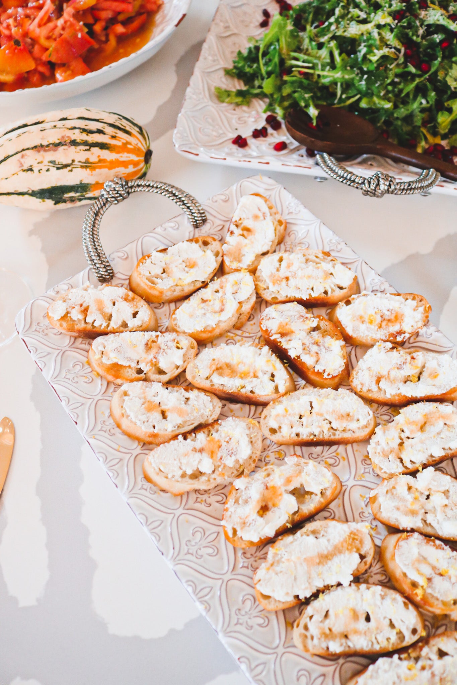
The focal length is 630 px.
Operator: How much farther from the camera is the silver rope handle at <119, 195> than the toasted baguette slice at <358, 621>? Round it.
Robot: Compared with the toasted baguette slice at <358, 621>, the silver rope handle at <119, 195> is farther from the lens by 15 centimeters.
Operator: distance from camera to point <134, 585>? Round it.
Robot: The picture puts point <134, 585> at a depth of 47 centimeters.
Operator: Give me the depth of point <152, 12>. Round it.
Robot: Seen from the camera, point <152, 12> lies at a depth of 70 centimeters.
Operator: distance the toasted baguette slice at <358, 621> and point <15, 434>
Round it.
Robot: The real-world distance between the toasted baguette slice at <358, 621> and point <15, 434> is approximately 30 centimeters.
